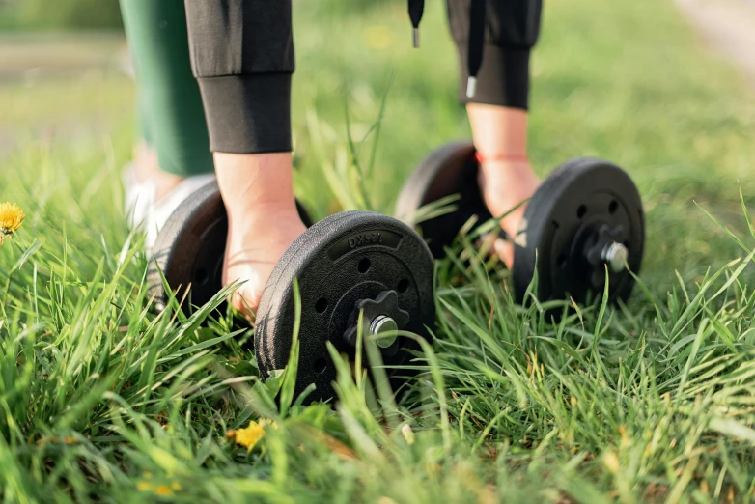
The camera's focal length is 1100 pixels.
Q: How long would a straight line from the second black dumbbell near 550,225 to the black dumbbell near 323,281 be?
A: Around 26.2 cm
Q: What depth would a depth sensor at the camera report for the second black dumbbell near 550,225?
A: Around 108.2 cm
